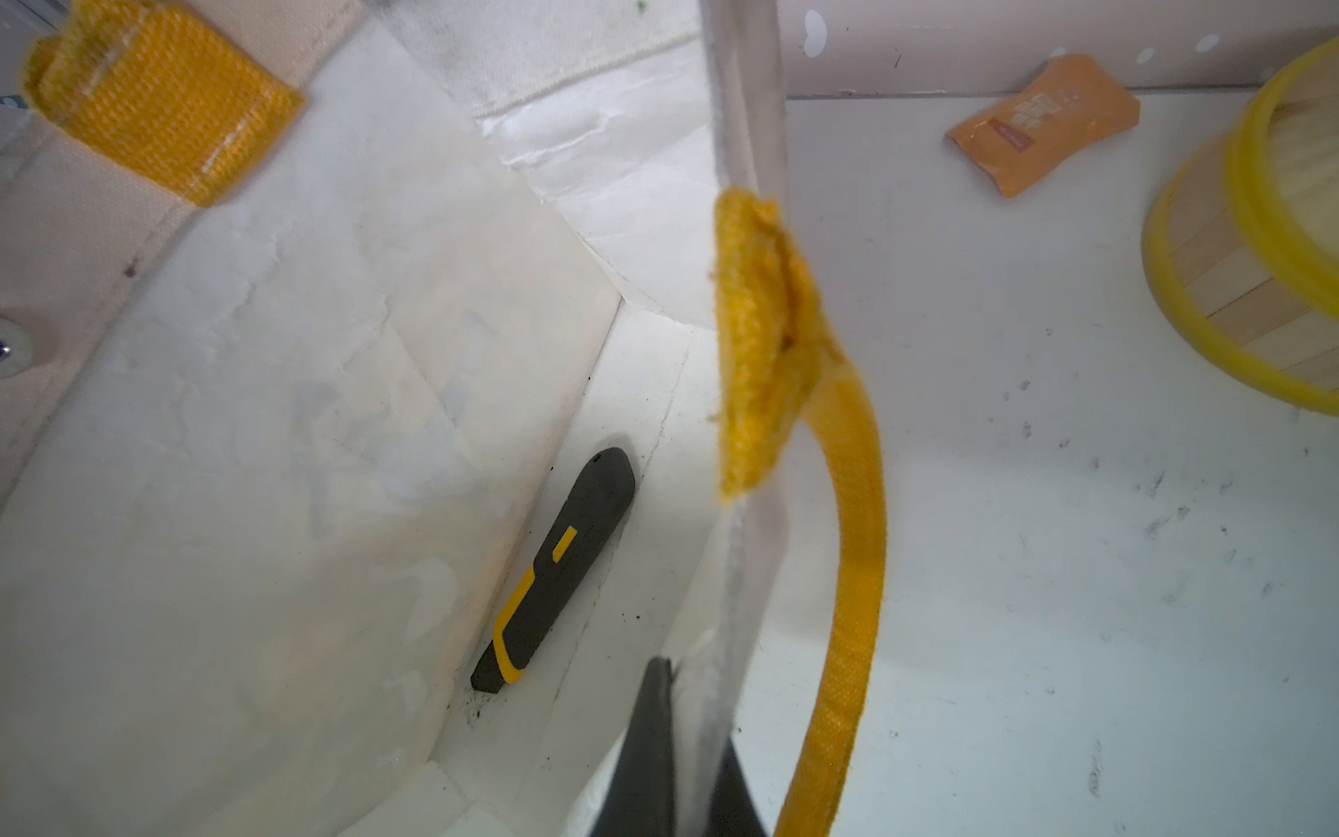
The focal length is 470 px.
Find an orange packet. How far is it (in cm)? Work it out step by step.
Location: (1076, 106)
Endpoints: (984, 169), (1112, 78)
Apparent size = √((1112 − 984)² + (169 − 78)²) = 157 px
True size ≈ 9.4 cm
Distance from the camera = focal length × true size ÷ apparent size = 470 × 9.4 ÷ 157 = 28.1 cm
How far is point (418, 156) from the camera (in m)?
0.17
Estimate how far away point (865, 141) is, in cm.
33.6
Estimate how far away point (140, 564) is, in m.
0.16
